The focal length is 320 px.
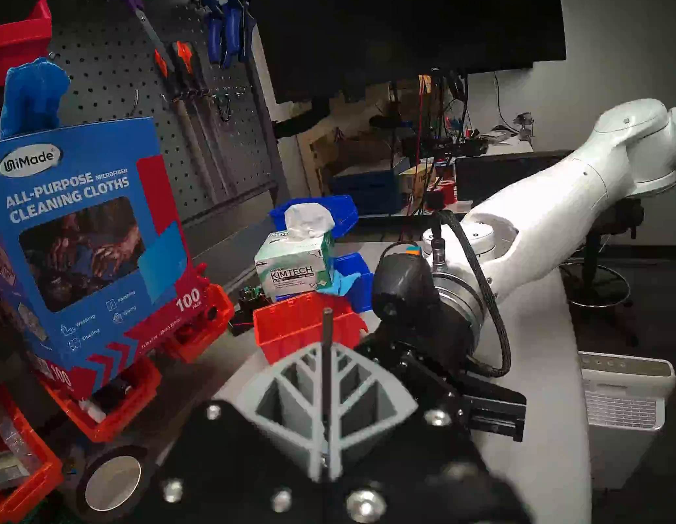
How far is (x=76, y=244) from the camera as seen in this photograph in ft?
0.81

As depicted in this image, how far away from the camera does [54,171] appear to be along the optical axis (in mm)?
224

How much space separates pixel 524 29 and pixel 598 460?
1161 millimetres

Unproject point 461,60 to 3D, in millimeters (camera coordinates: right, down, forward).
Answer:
(235, -378, 559)

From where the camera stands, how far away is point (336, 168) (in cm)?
121.2

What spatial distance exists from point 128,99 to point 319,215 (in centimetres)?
38.1

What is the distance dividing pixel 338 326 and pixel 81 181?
0.35 metres

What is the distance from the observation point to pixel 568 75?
1.73m

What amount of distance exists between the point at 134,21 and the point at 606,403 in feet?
4.75

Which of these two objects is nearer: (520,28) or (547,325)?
(547,325)

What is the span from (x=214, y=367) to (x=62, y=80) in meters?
0.46

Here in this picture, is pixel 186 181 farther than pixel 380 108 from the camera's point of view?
No

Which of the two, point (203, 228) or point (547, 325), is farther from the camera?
point (203, 228)

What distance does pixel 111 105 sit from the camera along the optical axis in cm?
45.0

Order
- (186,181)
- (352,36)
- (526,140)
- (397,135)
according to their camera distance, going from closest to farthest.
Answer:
(352,36) → (186,181) → (397,135) → (526,140)

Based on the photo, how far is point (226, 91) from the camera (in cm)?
65.9

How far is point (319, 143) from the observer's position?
3.646 feet

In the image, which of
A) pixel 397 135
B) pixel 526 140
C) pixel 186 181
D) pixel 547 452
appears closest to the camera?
pixel 547 452

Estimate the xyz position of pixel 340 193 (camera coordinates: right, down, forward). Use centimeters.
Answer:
(1.1, -22.9, 106.4)

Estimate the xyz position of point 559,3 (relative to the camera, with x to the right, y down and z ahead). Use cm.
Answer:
(45.2, -52.3, 51.6)

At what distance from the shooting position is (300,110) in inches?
33.96

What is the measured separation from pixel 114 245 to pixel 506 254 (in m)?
0.40

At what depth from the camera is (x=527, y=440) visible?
0.31 m
